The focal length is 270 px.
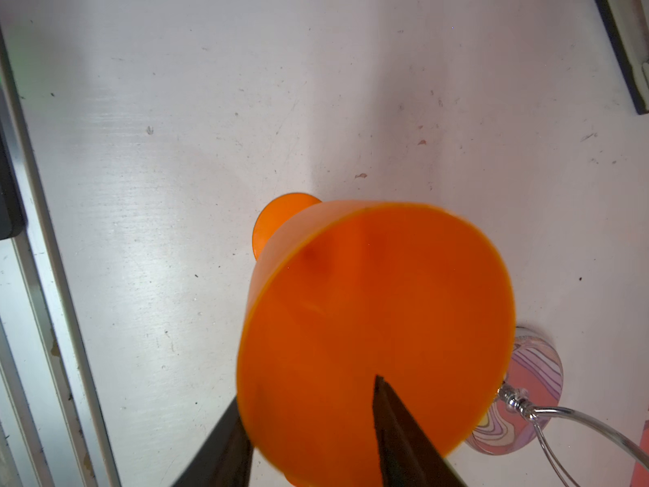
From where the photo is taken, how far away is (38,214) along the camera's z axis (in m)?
0.179

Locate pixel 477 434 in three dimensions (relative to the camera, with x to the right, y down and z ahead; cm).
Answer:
(17.7, 20.8, 32.7)

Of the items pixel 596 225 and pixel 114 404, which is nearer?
pixel 114 404

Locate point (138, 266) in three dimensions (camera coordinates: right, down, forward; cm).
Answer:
(-14.4, 1.7, 20.3)

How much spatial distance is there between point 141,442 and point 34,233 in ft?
0.597

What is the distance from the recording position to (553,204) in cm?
30.8

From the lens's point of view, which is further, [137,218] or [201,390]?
[201,390]

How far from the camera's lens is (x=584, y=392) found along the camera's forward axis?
39.1cm

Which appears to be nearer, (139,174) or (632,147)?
(139,174)

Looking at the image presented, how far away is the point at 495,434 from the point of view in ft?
1.097

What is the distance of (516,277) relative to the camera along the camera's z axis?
0.314 meters

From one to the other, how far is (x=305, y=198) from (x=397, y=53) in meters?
0.135

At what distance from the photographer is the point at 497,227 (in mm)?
293

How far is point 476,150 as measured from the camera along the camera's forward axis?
10.54 inches

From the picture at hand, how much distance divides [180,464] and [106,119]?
27.9 cm

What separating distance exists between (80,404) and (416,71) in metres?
0.378

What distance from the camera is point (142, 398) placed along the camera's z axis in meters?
0.222

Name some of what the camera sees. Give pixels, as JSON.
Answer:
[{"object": "orange plastic wine glass", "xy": [375, 295]}]
